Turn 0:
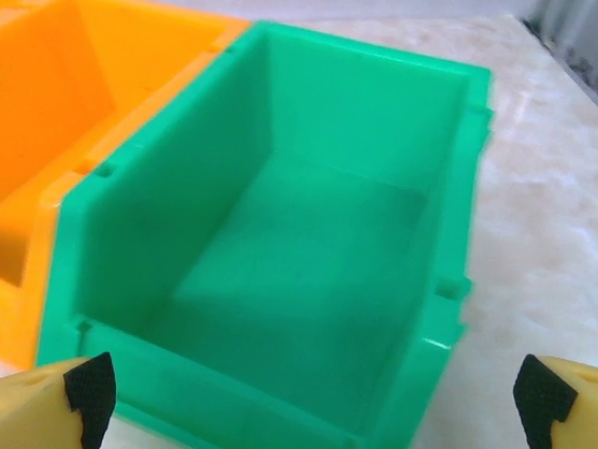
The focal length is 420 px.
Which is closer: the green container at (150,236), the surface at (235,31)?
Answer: The green container at (150,236)
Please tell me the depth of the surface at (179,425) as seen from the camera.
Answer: 14.0 cm
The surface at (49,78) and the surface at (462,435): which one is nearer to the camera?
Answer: The surface at (462,435)
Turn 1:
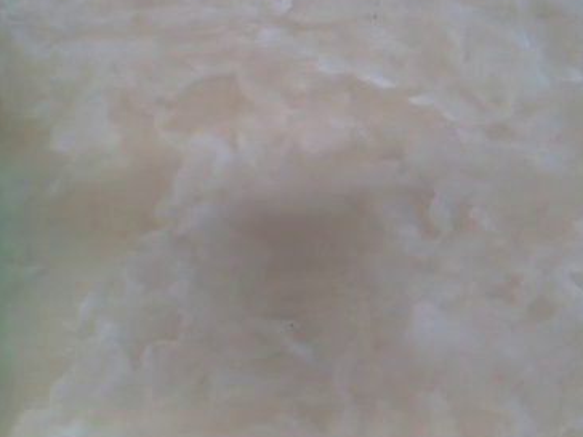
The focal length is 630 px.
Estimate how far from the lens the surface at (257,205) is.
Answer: 24.2 cm
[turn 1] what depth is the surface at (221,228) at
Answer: 23.6 cm
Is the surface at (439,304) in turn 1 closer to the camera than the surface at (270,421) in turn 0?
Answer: No
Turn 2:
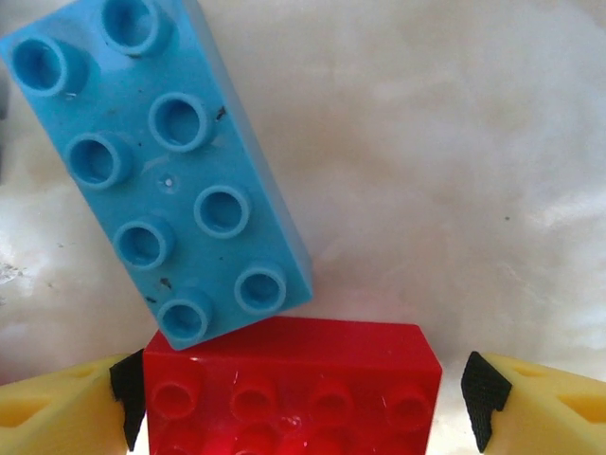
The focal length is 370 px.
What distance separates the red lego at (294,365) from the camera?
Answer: 7.7 cm
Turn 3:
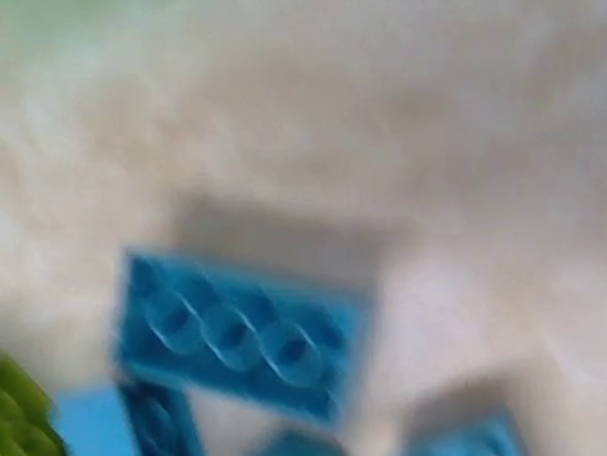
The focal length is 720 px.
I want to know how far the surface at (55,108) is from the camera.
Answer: 22.2 cm
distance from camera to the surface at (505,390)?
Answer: 18.1 cm
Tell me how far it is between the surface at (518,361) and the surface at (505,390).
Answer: 0.9 cm
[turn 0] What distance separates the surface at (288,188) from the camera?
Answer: 24.6 cm
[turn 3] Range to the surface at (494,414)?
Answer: 18.2 cm
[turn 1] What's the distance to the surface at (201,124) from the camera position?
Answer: 25.6 cm
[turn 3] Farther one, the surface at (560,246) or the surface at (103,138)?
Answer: The surface at (103,138)
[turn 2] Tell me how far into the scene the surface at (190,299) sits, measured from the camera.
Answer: 7.0 cm
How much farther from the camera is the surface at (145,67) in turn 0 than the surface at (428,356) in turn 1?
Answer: 3.4 cm
